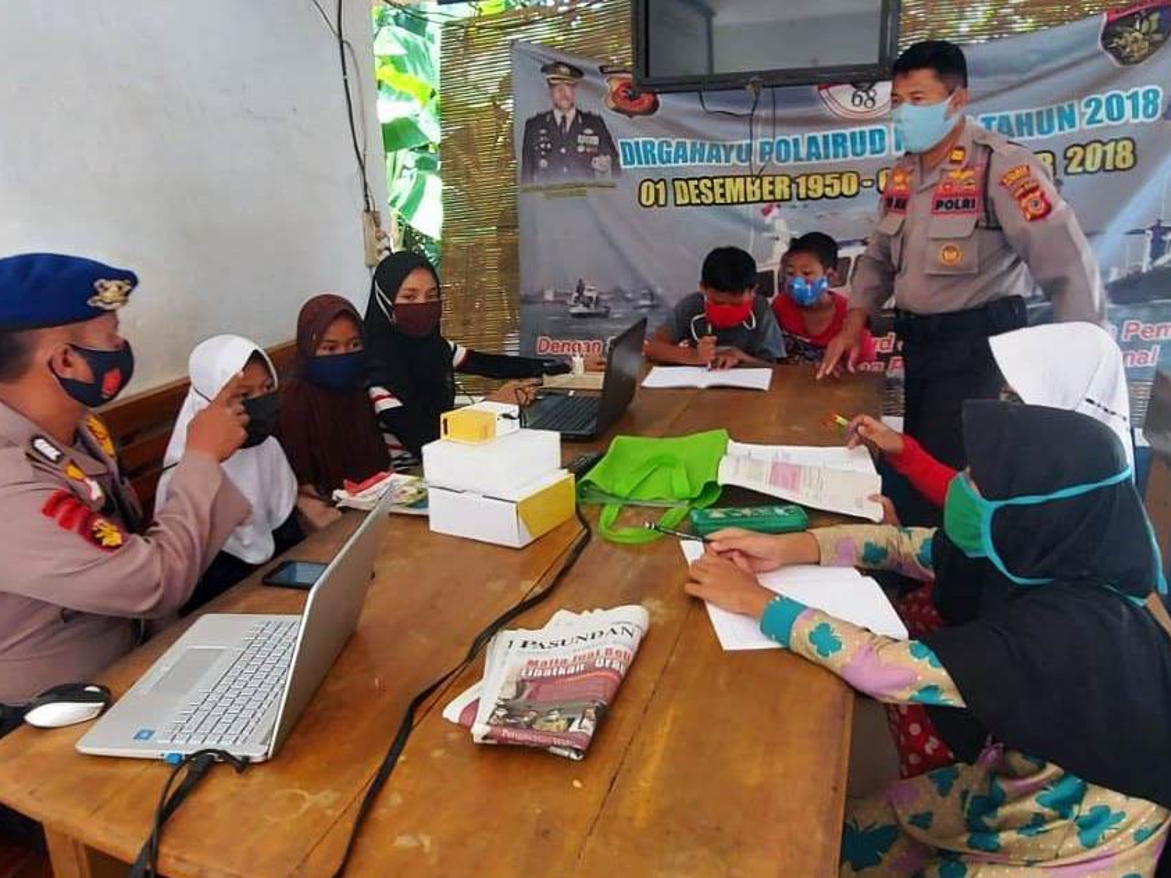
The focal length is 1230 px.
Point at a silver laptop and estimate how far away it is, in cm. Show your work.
Position in the image: (241, 668)
Edges: (88, 755), (391, 509)
Apparent size = √((391 − 88)² + (755 − 509)²) = 390 px
Physical size ≈ 42.1 cm
Distance from the camera = focal length × physical size / apparent size = 1230 × 42.1 / 390 = 132.8 cm
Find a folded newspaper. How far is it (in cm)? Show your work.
Position in the image: (552, 680)
Edges: (472, 731), (650, 617)
Apparent size = √((650 − 472)² + (731 − 617)²) = 211 px
Physical size ≈ 22.8 cm
Distance from the camera = focal length × physical size / apparent size = 1230 × 22.8 / 211 = 132.9 cm
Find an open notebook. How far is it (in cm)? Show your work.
Position in the image: (810, 592)
Edges: (707, 605), (889, 602)
Apparent size = √((889 − 707)² + (605 − 602)²) = 182 px
Physical size ≈ 23.0 cm
Distance from the camera = focal length × physical size / apparent size = 1230 × 23.0 / 182 = 155.4 cm
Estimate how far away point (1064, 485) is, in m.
1.364
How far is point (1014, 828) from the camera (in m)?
1.484
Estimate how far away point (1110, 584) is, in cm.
137.8
